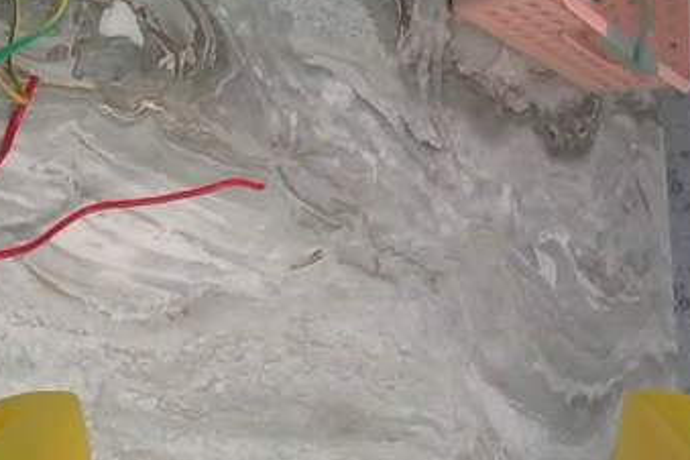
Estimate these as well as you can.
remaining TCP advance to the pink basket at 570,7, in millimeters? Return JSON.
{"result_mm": 388}
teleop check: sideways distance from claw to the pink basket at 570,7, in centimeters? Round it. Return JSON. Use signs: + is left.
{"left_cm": -13}
